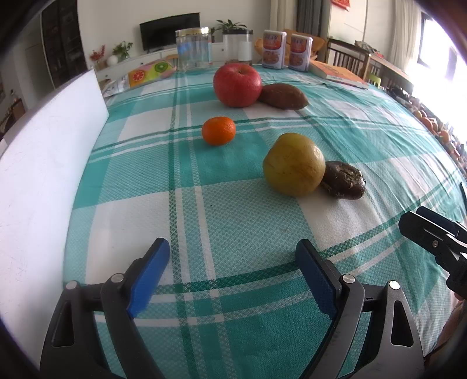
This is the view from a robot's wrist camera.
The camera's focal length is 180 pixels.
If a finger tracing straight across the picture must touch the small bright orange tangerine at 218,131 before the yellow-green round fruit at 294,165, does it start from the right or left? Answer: Left
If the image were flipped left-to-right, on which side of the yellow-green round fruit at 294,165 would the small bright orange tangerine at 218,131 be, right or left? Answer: Right
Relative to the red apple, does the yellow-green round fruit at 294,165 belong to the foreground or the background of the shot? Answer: The foreground
